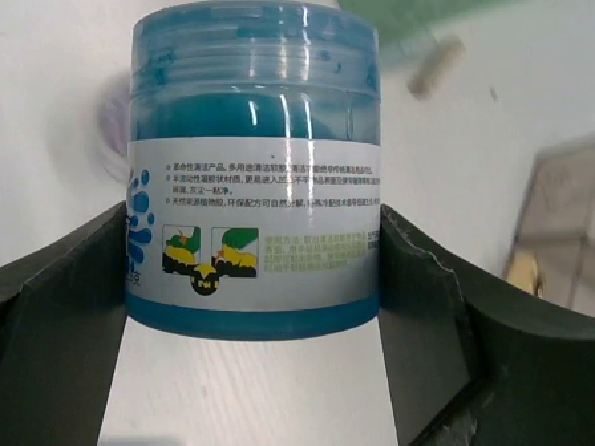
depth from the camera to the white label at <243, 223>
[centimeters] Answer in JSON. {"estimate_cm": 10.4}
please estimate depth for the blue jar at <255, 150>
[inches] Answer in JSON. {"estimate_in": 4.1}
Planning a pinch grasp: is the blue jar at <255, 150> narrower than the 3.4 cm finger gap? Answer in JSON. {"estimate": false}
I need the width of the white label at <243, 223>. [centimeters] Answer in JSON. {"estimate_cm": 3.4}
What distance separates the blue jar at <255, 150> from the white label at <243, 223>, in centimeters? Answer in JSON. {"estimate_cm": 1.5}
